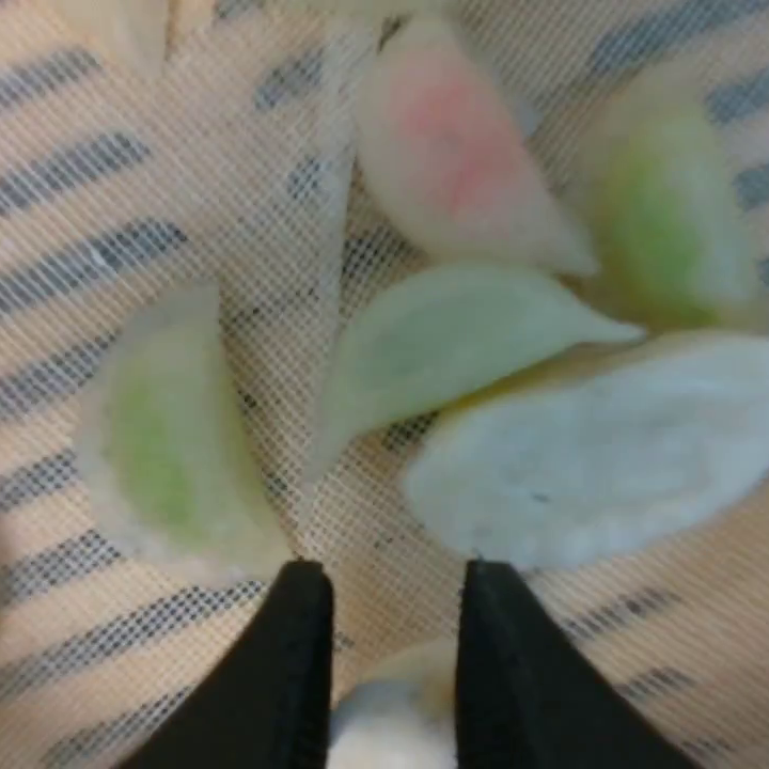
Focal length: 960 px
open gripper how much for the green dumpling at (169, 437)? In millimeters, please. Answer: 26 millimeters
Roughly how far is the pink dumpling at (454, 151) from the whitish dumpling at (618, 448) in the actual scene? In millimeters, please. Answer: 50 millimeters
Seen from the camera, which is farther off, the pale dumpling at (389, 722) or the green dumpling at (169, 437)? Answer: The green dumpling
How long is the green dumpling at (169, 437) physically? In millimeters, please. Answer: 43 millimeters
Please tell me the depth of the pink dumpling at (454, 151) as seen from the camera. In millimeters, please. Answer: 136 millimeters
